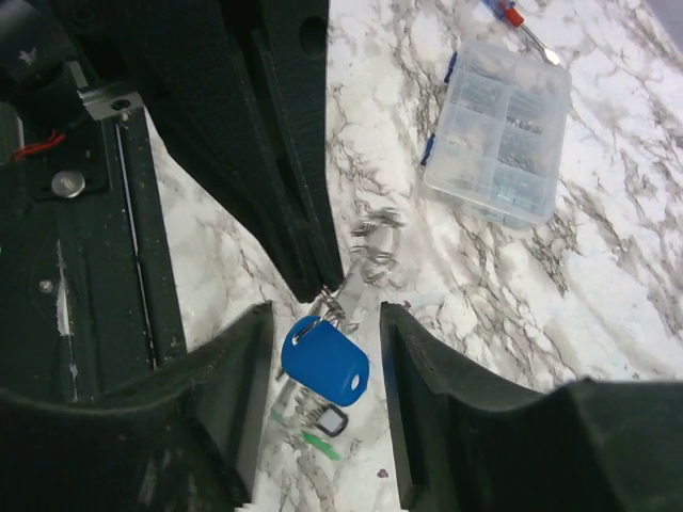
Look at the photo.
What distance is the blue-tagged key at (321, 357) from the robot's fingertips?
1.5cm in a straight line.
